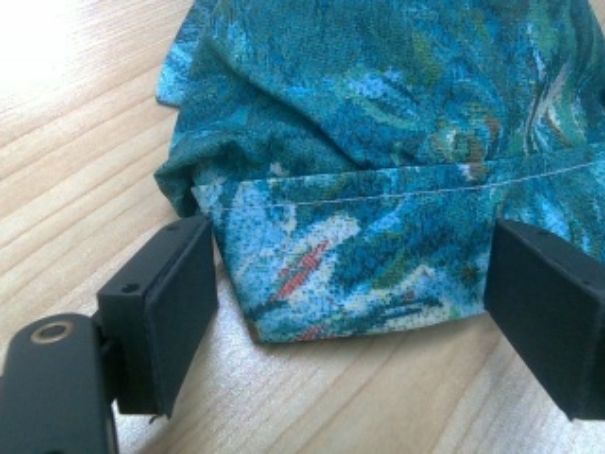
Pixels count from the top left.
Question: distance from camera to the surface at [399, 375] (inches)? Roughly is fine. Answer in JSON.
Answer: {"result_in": 4}

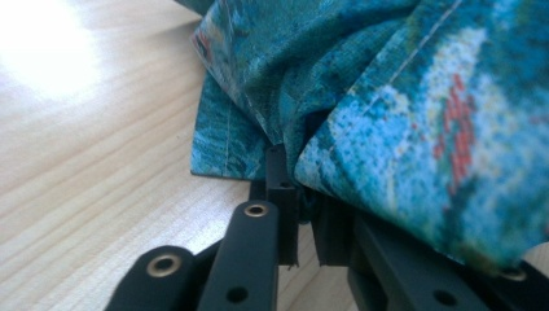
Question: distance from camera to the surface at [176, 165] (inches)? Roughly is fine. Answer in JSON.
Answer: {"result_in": 6}

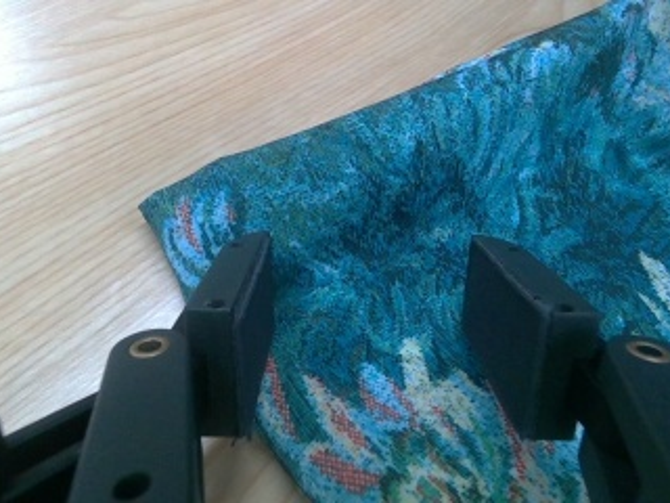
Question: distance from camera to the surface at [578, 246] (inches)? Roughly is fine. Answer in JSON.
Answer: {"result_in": 5}

